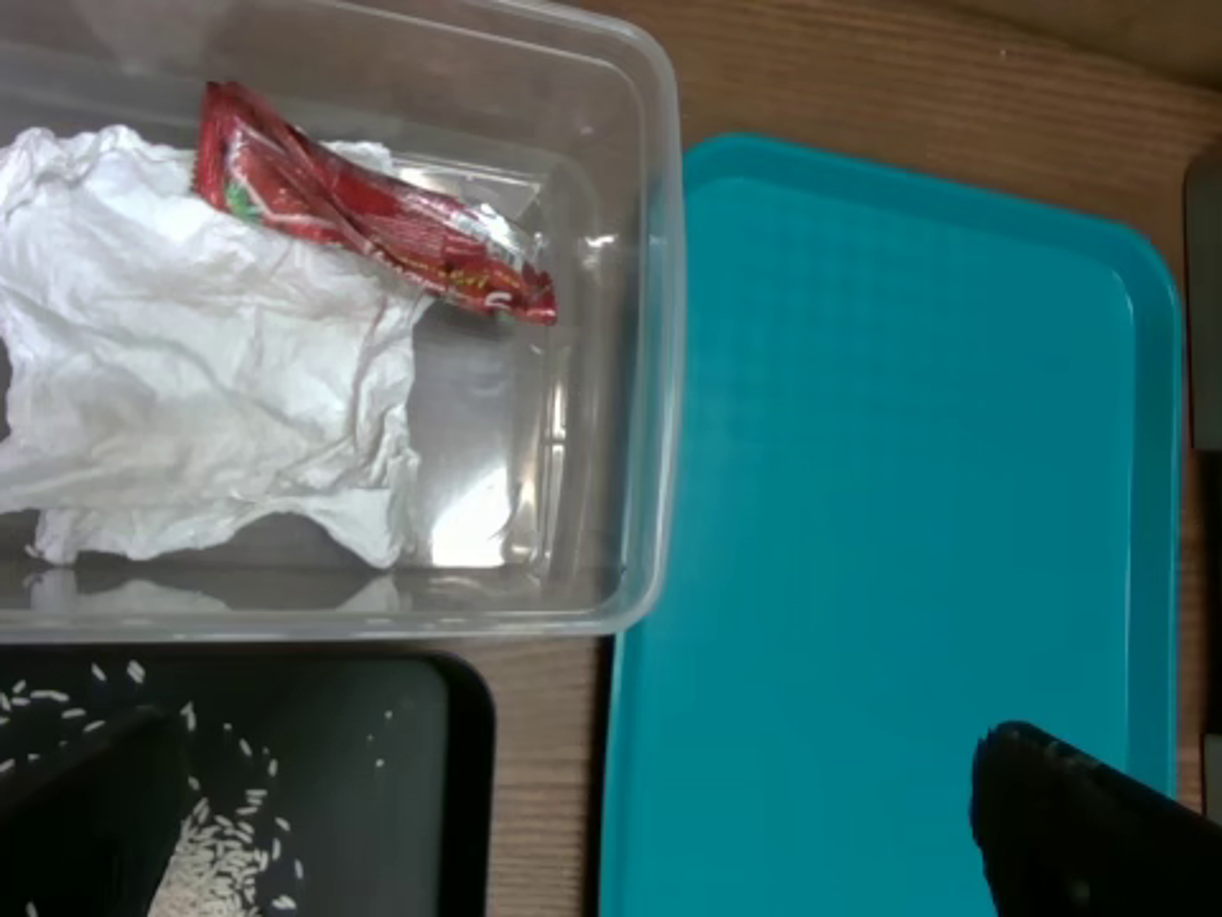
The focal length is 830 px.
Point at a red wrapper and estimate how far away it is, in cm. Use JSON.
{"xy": [271, 177], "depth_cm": 28.2}
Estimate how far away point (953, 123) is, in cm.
42.1
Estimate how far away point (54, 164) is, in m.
0.255
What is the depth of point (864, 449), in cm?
38.7
